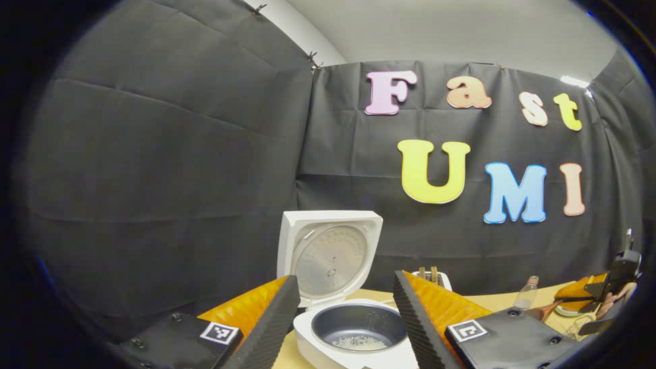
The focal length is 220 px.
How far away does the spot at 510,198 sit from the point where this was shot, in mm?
748
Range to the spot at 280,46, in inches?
41.4
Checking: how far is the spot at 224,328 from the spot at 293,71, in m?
1.442
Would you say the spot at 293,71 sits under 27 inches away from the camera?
no
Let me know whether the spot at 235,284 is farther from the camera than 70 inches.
no
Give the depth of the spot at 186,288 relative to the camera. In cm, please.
60.7
